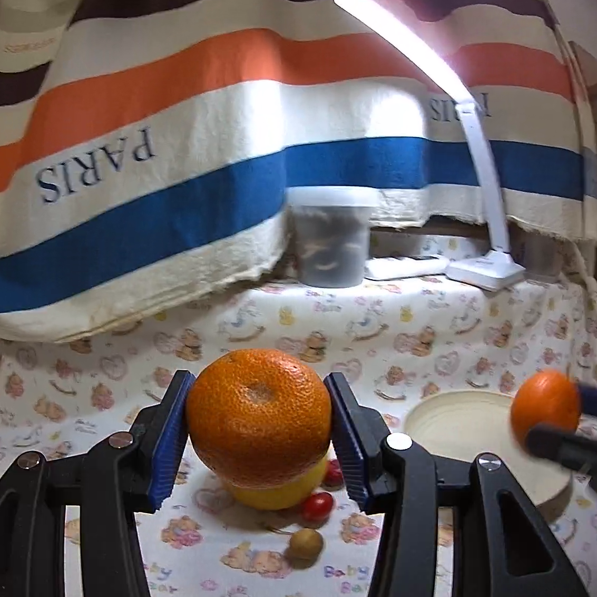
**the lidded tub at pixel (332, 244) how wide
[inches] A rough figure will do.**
3 in wide.

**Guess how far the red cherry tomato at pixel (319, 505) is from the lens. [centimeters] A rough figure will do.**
Somewhere near 20 cm.

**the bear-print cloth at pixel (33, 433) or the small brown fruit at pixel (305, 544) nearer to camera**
That would be the small brown fruit.

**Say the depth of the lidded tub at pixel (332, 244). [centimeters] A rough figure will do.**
33 cm from the camera.

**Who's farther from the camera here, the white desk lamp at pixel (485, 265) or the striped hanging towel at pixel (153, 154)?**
The farther one is the white desk lamp.

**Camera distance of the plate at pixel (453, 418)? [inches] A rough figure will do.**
It's 12 in away.

